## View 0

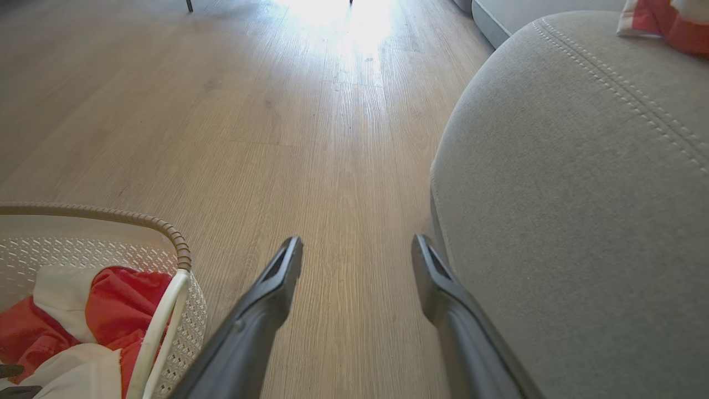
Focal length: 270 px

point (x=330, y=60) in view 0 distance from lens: 866 mm
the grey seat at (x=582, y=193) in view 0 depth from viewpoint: 166 mm
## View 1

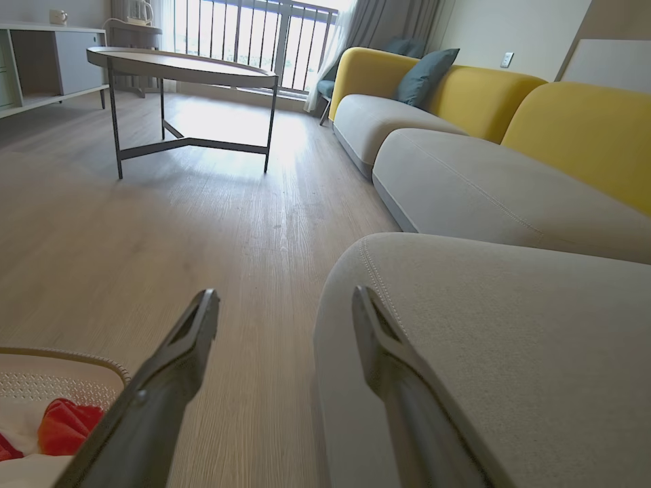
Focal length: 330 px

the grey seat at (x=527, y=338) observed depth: 362 mm
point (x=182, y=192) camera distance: 1311 mm
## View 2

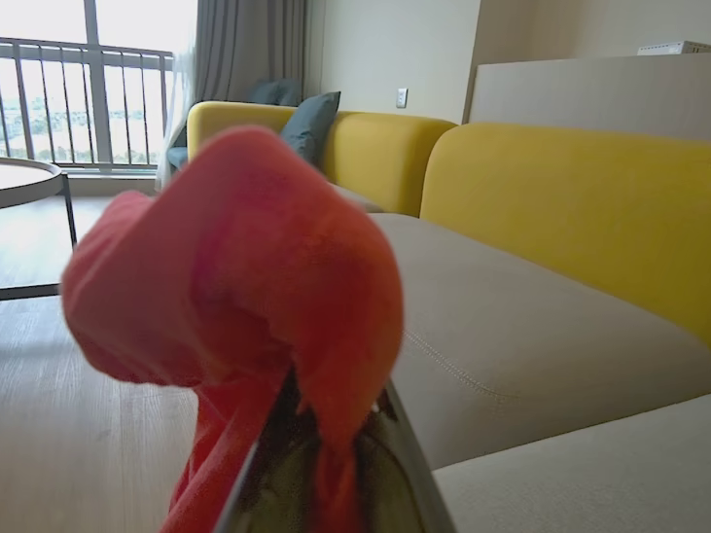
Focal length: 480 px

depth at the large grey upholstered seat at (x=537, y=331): 774 mm
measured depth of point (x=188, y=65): 3188 mm
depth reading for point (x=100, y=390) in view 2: 1113 mm
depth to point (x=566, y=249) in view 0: 170 mm
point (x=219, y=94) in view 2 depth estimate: 3297 mm
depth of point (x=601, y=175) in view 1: 1214 mm
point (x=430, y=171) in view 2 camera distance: 1691 mm
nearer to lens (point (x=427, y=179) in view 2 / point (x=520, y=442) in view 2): point (x=520, y=442) in view 2
